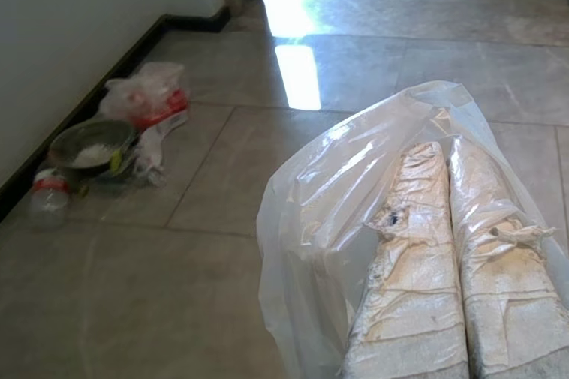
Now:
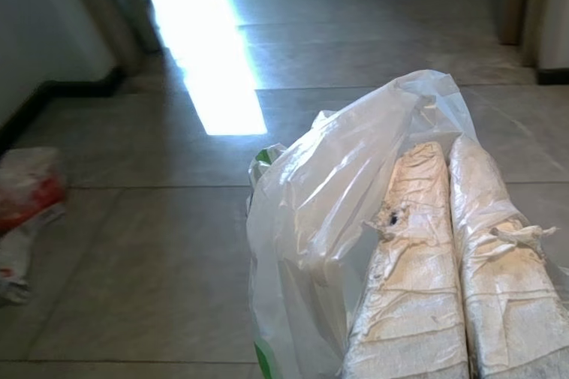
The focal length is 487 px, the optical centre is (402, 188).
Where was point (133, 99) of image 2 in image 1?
[238, 36]
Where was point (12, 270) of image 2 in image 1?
[151, 159]
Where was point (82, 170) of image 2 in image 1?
[199, 89]
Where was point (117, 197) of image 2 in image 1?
[231, 112]
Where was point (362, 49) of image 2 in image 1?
[444, 8]
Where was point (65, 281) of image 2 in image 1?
[193, 172]
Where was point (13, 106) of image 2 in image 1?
[140, 31]
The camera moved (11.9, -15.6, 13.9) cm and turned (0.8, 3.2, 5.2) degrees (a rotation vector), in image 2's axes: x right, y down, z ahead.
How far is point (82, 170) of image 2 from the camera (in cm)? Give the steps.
Same point in image 1: (199, 89)
Lens distortion: small
Corrected for the turn = (199, 89) rotated by (-0.8, -3.2, -5.2) degrees = (159, 114)
Shift in x = 159 - 82 = 77 px
Pixels from centre = 159 - 402 = -243 px
Depth = (focal length * move right - pixels from centre * move ahead) / shift = (487 * 11.9 - (-243) * 13.9) / 77 = (5795.3 - (-3377.7)) / 77 = 9173 / 77 = 119.1 cm
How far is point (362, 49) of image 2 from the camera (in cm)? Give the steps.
Same point in image 1: (444, 8)
Lens distortion: small
Corrected for the turn = (444, 8) rotated by (-0.8, -3.2, -5.2) degrees = (401, 14)
Shift in x = 401 - 362 = 39 px
Pixels from centre = 401 - 402 = -1 px
Depth = (focal length * move right - pixels from centre * move ahead) / shift = (487 * 11.9 - (-1) * 13.9) / 39 = (5795.3 - (-13.9)) / 39 = 5809.2 / 39 = 149.0 cm
